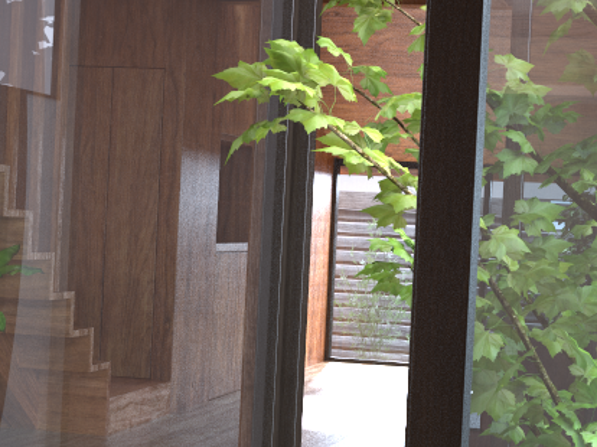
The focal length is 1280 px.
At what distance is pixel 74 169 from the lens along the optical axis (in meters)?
2.22

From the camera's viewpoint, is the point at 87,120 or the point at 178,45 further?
the point at 178,45

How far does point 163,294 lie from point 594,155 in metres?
1.65

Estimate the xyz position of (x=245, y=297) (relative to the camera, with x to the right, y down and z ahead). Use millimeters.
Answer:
(-123, 177, 3082)

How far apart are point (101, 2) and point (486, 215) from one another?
1367 millimetres

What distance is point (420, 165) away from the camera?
44.4 inches

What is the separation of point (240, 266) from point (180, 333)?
0.37 meters

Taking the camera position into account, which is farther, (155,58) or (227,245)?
(227,245)

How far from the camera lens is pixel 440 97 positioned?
3.52 ft

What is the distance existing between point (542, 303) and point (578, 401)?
88mm

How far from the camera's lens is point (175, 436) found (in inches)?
106

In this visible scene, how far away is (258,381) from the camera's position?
3204mm

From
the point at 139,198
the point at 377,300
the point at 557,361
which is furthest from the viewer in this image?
the point at 377,300

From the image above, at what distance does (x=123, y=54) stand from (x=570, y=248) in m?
1.47

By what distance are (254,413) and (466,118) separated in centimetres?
220

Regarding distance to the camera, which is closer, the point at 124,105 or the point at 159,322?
the point at 124,105

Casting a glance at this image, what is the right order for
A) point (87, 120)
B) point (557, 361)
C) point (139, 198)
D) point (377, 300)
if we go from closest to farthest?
point (557, 361)
point (87, 120)
point (139, 198)
point (377, 300)

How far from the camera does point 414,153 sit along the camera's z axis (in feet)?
7.40

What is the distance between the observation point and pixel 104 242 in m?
2.35

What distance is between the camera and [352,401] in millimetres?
7677

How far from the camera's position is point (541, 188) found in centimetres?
106

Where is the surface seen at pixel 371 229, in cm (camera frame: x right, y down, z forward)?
(56, 5, 976)

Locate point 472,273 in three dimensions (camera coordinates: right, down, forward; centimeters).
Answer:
(15, 4, 107)
